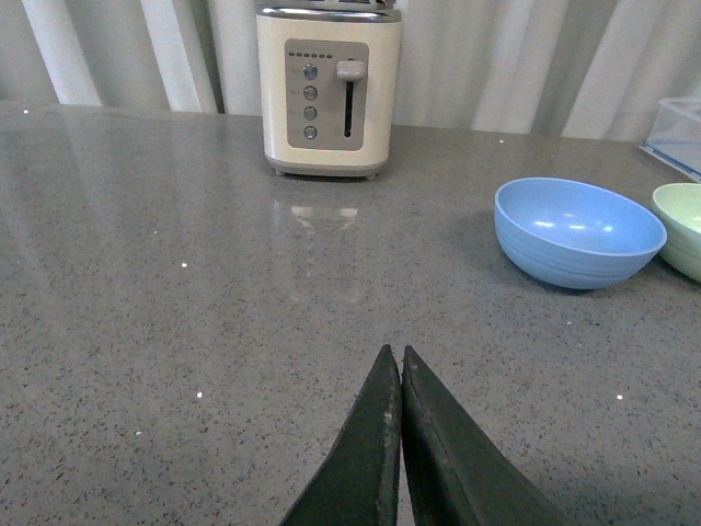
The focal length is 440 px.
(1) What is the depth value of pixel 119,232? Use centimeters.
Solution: 42.4 centimeters
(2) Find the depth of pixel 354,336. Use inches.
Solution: 12.5 inches
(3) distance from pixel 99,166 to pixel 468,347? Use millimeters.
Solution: 515 millimeters
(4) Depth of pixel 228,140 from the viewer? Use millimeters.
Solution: 664 millimeters
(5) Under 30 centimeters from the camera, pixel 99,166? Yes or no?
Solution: no
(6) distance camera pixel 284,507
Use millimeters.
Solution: 212 millimeters
